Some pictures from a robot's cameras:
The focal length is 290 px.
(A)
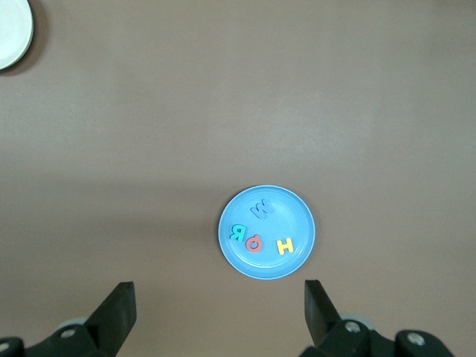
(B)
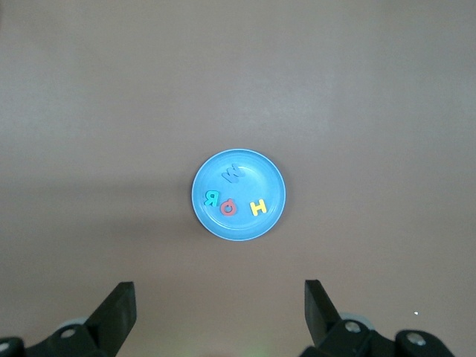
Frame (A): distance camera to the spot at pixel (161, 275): 619mm
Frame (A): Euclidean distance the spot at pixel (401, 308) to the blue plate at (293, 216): 313mm
